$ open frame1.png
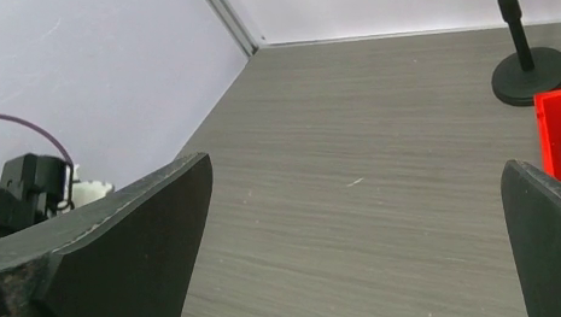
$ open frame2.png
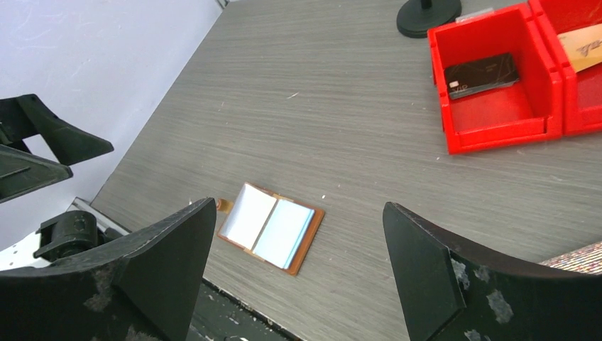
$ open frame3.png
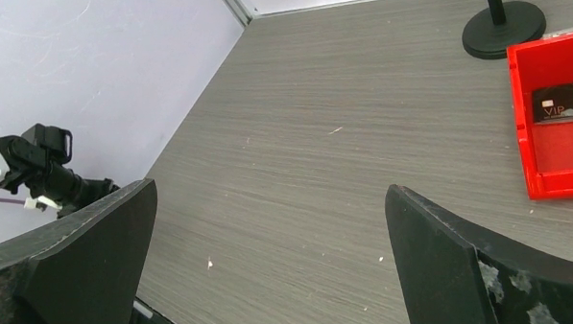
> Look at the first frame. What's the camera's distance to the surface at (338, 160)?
It's about 78.6cm away.
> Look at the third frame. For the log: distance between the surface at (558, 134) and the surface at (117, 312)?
Straight line: 52.3cm.
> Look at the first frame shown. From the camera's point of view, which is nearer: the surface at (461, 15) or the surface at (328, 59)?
the surface at (461, 15)
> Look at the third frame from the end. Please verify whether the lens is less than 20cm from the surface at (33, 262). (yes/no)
Yes.
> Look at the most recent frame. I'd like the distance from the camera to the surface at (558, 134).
About 48.6cm from the camera.
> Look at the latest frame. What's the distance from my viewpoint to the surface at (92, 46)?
Around 85.5cm.
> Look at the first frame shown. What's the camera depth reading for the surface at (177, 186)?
I'd estimate 13.3cm.
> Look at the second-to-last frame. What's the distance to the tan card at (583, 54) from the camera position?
38.9cm.
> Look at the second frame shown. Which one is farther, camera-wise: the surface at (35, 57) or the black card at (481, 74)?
The surface at (35, 57) sits farther back.
